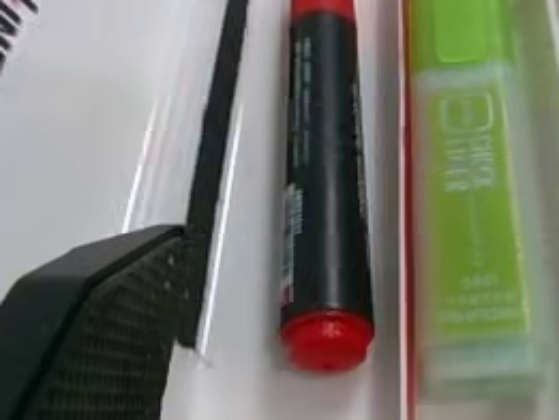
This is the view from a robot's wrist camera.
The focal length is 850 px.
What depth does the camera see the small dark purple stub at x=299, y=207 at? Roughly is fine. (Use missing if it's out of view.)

missing

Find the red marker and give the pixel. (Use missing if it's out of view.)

x=326, y=178

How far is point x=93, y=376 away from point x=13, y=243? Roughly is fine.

9 centimeters

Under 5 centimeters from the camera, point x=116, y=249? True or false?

false

